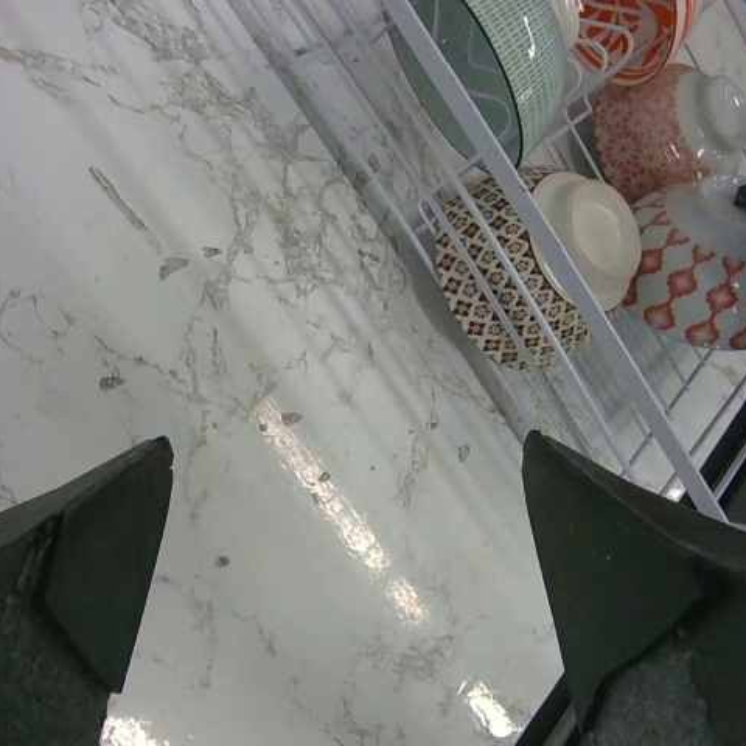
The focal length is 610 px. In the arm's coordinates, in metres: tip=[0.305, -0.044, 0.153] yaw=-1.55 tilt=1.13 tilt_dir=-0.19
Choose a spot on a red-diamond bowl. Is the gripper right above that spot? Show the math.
Red-diamond bowl: at (709, 288)
Spot straight below the gripper: (222, 476)
Error right in the picture ≈ 0.236 m
Error up in the picture ≈ 0.098 m
Picture right, in the arm's axes = (cos(yaw), sin(yaw)) = (cos(-1.55), sin(-1.55)) = (0.021, -1.000)
Picture up, in the arm's axes = (-sin(yaw), cos(yaw)) = (1.000, 0.021)
Move = error right × picture right + error up × picture up = 0.236 × (0.021, -1.000) + 0.098 × (1.000, 0.021) = (0.103, -0.234) m
New position = tip + move = (0.305, -0.044) + (0.103, -0.234) = (0.408, -0.278) m
Distance to move = √(0.103² + (-0.234)²) = 0.256 m
Lined up (within 0.02 m)? 0.256 ≥ 0.02, so no
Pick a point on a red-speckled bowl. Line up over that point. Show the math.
Red-speckled bowl: at (670, 125)
Spot straight below the gripper: (222, 476)
Error right in the picture ≈ 0.258 m
Error up in the picture ≈ 0.218 m
Picture right, in the arm's axes = (cos(yaw), sin(yaw)) = (cos(-1.55), sin(-1.55)) = (0.021, -1.000)
Picture up, in the arm's axes = (-sin(yaw), cos(yaw)) = (1.000, 0.021)
Move = error right × picture right + error up × picture up = 0.258 × (0.021, -1.000) + 0.218 × (1.000, 0.021) = (0.223, -0.253) m
New position = tip + move = (0.305, -0.044) + (0.223, -0.253) = (0.528, -0.297) m
Distance to move = √(0.223² + (-0.253)²) = 0.337 m
Lined up before moving (within 0.02 m)? 0.337 ≥ 0.02, so no
